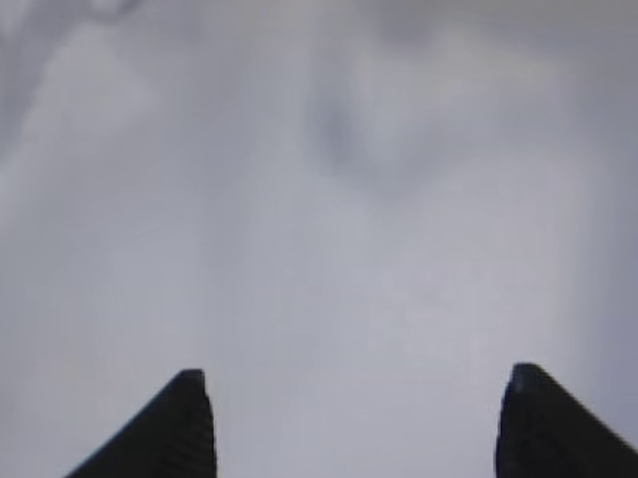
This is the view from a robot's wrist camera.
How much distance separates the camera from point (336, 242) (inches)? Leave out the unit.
11.8
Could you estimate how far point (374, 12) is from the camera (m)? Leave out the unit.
0.277
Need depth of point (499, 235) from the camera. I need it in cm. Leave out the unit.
28.3
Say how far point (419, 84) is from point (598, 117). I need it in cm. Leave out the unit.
6.7
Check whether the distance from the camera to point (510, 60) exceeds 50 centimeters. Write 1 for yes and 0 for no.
0
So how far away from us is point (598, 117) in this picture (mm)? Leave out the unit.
265
